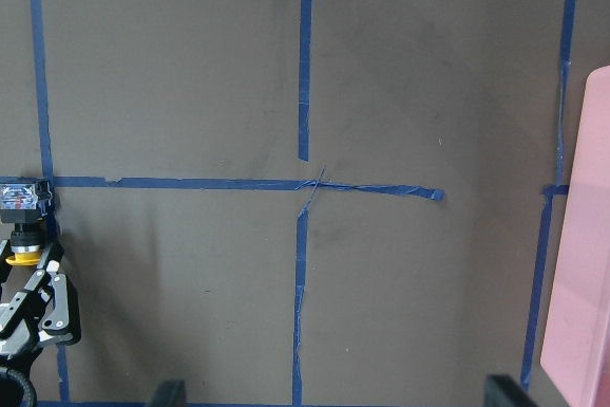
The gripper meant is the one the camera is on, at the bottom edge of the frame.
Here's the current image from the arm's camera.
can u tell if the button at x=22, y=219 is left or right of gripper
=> Left, that's it.
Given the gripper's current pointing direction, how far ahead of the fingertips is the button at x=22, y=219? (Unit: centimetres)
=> Approximately 28.3 centimeters.
